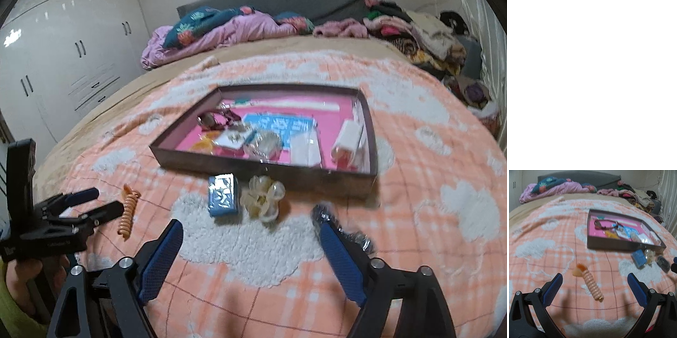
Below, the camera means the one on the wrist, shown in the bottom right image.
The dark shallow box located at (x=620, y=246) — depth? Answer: Approx. 202 millimeters
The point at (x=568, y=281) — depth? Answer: Approx. 146 millimeters
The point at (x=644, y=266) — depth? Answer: Approx. 195 millimeters
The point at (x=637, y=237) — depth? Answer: Approx. 238 millimeters
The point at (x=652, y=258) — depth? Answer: Approx. 193 millimeters
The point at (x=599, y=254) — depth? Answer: Approx. 198 millimeters
